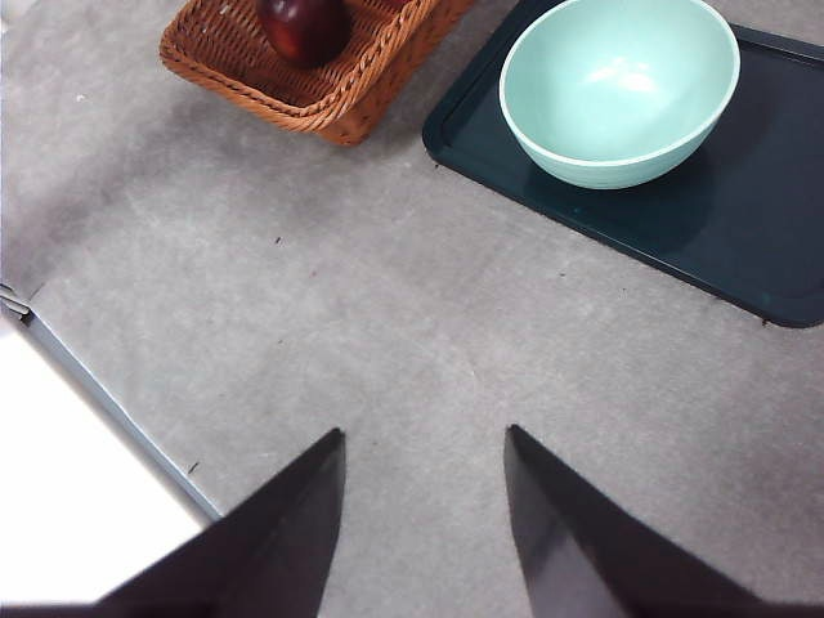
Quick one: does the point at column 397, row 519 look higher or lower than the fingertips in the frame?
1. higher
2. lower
2.
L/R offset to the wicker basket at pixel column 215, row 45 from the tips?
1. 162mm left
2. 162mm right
1.
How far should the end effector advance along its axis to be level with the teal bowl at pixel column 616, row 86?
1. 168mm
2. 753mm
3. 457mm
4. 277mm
4.
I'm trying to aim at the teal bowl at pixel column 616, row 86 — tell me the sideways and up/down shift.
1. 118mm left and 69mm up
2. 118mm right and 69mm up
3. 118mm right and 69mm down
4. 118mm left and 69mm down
2.
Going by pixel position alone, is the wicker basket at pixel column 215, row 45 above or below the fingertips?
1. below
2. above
2.
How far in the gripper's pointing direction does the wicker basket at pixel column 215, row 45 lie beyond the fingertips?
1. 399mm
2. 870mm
1.
